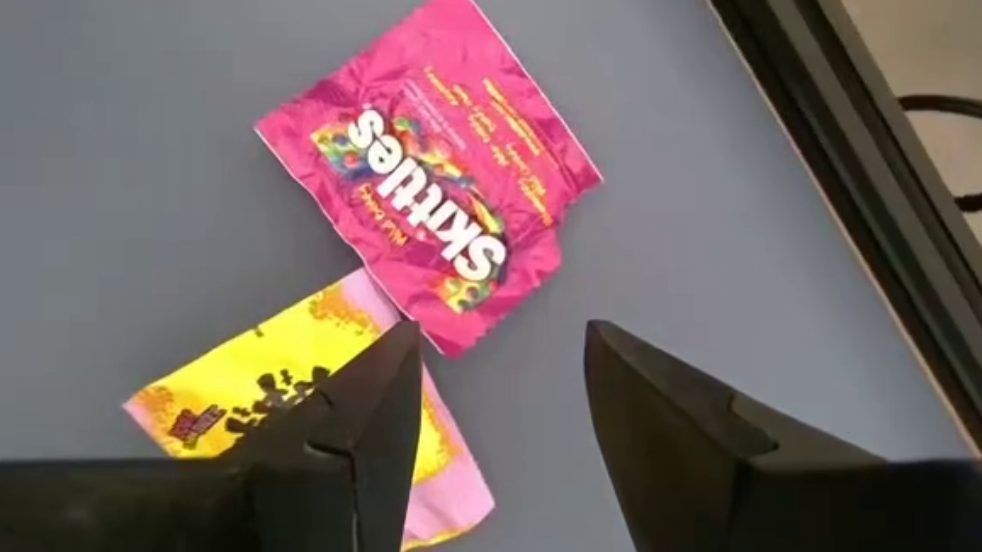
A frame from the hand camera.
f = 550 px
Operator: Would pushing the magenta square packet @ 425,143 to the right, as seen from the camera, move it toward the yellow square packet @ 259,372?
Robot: No.
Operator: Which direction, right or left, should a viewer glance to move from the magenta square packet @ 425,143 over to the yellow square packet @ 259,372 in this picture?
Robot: Left.
